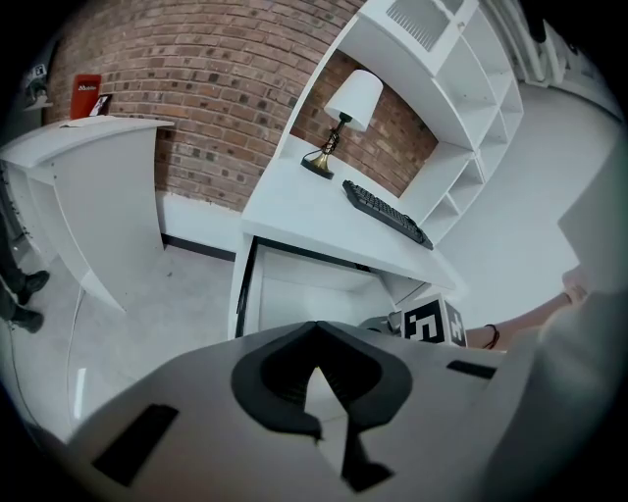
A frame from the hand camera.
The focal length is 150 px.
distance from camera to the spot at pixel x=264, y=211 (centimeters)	14.7
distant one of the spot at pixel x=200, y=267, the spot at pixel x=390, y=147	spot at pixel x=200, y=267
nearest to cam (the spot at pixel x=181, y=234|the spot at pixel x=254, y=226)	spot at pixel x=254, y=226
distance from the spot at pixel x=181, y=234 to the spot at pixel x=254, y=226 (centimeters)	104.0
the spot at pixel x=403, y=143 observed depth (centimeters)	64.0
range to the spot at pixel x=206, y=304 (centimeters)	71.0
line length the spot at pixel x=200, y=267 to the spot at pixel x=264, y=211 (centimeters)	98.0
